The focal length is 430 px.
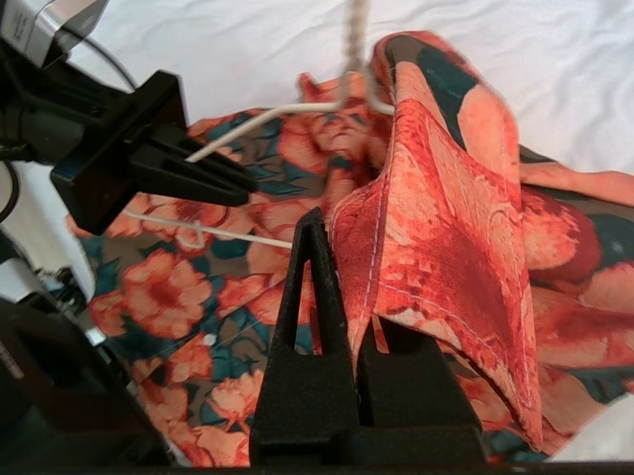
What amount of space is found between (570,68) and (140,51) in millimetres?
529

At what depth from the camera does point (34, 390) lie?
27.1cm

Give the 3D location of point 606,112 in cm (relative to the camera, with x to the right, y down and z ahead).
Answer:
(32.9, -14.2, 49.3)

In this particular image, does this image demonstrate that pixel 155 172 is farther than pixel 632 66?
No

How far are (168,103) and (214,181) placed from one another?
0.073 metres

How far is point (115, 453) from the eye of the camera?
0.425 metres

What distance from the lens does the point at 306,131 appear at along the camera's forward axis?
0.475m

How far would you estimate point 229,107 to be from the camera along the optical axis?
521mm

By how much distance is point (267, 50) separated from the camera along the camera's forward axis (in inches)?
21.25

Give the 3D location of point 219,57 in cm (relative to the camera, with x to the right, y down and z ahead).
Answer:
(-12.4, -23.0, 53.8)

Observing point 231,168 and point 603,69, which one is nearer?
point 231,168

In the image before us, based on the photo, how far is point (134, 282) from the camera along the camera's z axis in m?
0.496

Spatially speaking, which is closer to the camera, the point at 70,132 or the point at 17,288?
the point at 70,132

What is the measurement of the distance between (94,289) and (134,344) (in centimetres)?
8.4

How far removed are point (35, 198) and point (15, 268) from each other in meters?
0.095

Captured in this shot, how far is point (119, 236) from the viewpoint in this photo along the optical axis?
19.89 inches

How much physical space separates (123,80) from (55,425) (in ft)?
1.375

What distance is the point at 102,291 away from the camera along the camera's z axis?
49.9cm

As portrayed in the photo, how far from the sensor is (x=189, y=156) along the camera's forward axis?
10.67 inches

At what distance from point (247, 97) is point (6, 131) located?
0.987 ft

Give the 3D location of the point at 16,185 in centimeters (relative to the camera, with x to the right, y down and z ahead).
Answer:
(-37.8, -6.5, 51.8)
